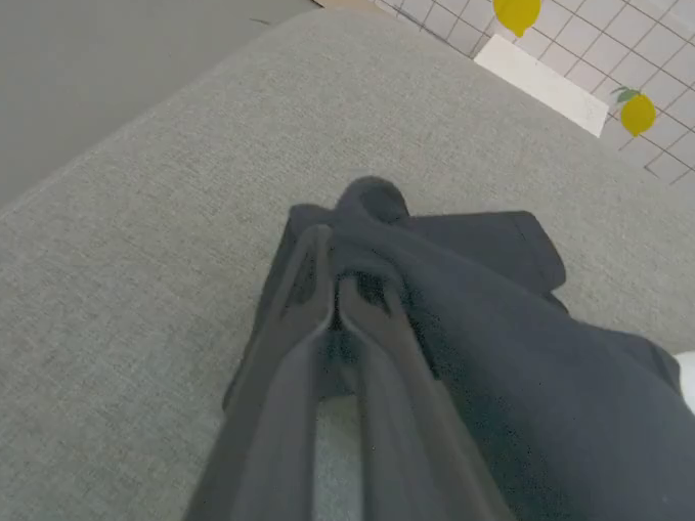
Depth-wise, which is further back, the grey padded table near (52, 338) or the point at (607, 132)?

the point at (607, 132)

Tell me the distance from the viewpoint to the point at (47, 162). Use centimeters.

63.0 centimeters

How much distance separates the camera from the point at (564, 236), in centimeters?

29.7 centimeters

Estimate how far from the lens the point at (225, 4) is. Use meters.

0.889 meters

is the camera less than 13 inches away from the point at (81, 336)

yes

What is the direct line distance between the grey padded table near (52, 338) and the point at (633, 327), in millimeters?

275 millimeters

